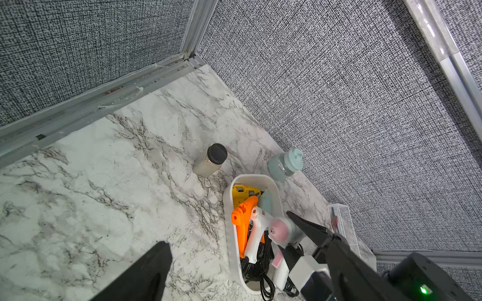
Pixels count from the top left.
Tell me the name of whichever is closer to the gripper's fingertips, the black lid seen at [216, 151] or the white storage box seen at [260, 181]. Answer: The black lid.
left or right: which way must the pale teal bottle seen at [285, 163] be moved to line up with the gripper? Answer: Left.
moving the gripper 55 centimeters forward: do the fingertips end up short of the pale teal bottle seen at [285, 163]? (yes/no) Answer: No.
